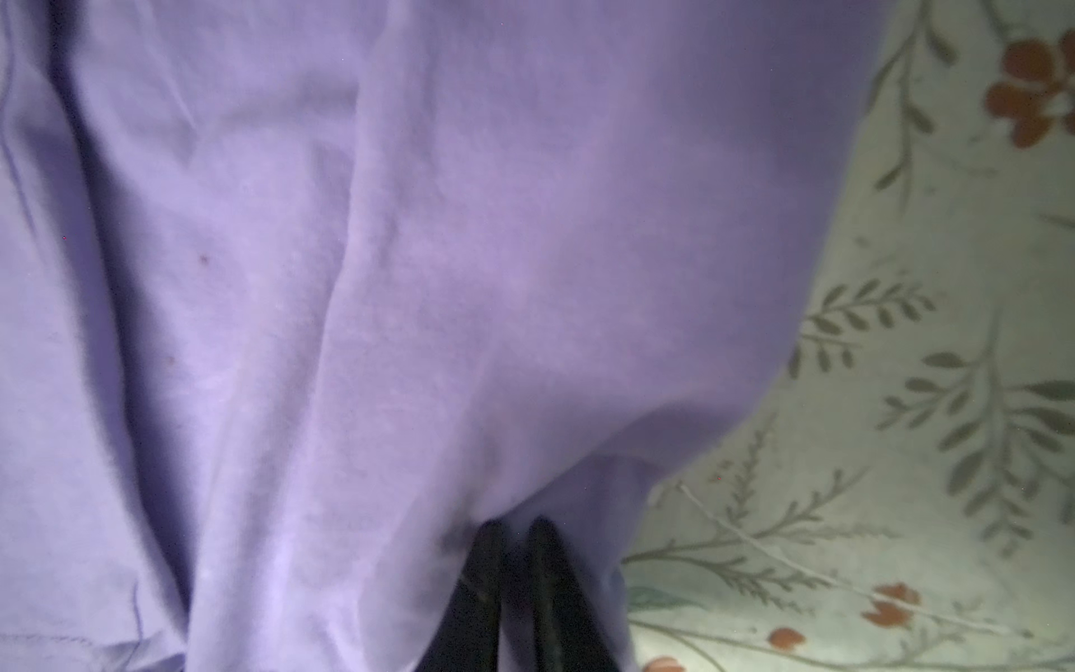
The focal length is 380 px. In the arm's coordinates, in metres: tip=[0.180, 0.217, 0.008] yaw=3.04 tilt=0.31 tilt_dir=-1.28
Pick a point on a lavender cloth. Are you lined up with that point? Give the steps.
Lavender cloth: pixel (409, 257)
Going straight down, the gripper lands at: (514, 543)
Offset right in the image ~ -0.022 m
Offset up in the image ~ 0.066 m
Image right, in the arm's axes = (cos(yaw), sin(yaw)) = (cos(3.04), sin(3.04)) = (-0.995, 0.101)
Image up, in the arm's axes = (-sin(yaw), cos(yaw)) = (-0.101, -0.995)
Move = offset right * image right + offset up * image up = -0.022 * (-0.995, 0.101) + 0.066 * (-0.101, -0.995) = (0.015, -0.068) m
Target = tip + move = (0.180, 0.217) + (0.015, -0.068) = (0.195, 0.149) m
Distance to move = sqrt(0.015**2 + (-0.068)**2) = 0.070 m
Lined up (within 0.02 m)? 0.070 >= 0.02, so no
